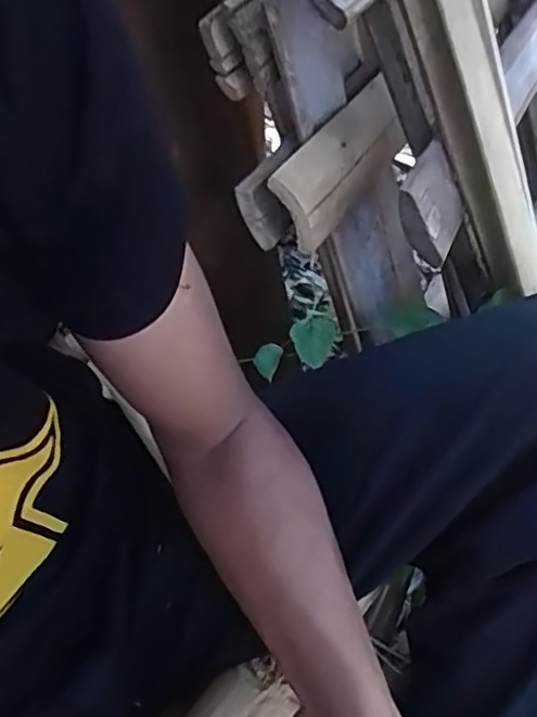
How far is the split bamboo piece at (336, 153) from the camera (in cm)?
40.2
